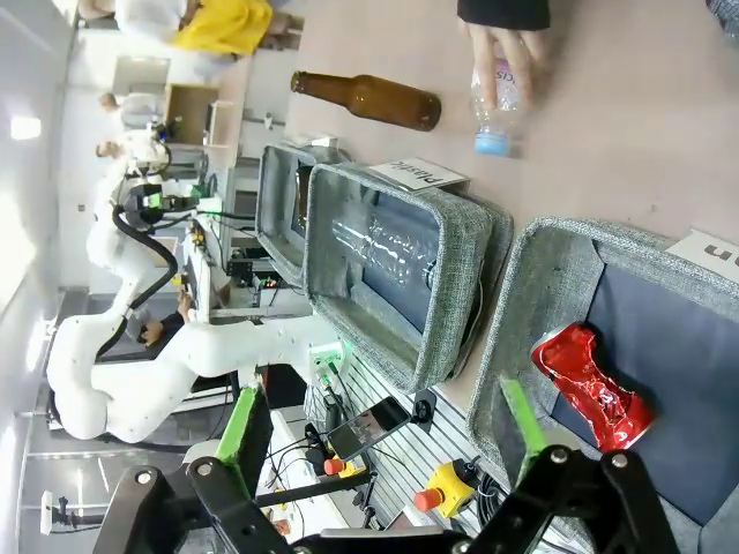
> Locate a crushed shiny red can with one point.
(x=589, y=388)
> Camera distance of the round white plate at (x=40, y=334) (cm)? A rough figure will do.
not in the image
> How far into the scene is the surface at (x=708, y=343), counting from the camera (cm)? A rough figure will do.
24
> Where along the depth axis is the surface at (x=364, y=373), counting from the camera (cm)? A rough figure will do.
95
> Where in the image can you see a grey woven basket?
(x=506, y=301)
